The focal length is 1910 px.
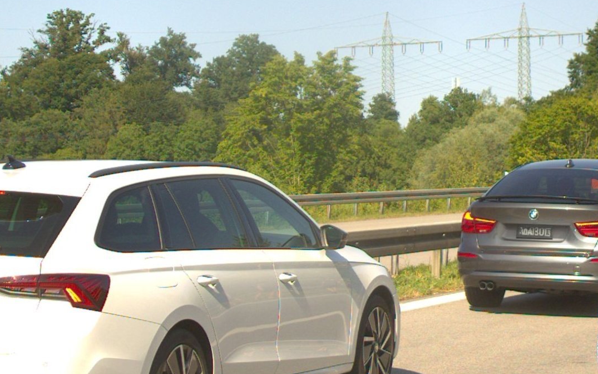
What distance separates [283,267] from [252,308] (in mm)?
461

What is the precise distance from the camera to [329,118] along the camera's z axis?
7496 cm

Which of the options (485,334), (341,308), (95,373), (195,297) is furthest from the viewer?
(485,334)

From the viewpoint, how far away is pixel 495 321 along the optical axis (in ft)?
57.0

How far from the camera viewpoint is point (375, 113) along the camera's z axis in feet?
249

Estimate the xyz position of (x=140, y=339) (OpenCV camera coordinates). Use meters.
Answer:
(-0.73, 0.70, 8.82)

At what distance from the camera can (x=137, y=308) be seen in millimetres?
8828

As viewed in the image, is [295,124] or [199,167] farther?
[295,124]

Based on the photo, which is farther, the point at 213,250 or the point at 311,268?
the point at 311,268

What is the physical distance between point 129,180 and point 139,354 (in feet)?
3.02

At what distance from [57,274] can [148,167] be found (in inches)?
64.8

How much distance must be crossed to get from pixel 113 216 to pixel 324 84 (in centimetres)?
6647

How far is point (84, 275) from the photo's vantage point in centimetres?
864

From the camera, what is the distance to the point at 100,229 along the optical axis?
350 inches

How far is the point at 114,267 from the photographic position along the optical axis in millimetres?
8814

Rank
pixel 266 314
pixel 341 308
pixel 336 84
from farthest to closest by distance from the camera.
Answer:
pixel 336 84 > pixel 341 308 > pixel 266 314

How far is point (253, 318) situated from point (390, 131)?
6748 centimetres

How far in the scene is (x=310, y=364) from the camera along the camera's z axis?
34.6 feet

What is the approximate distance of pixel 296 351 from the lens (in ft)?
33.9

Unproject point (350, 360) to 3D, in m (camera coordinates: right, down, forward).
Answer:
(0.30, 1.01, 11.14)

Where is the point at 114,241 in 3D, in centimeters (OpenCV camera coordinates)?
(-87, 26, 892)

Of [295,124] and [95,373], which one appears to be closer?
[95,373]

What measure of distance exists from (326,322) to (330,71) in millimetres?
67570
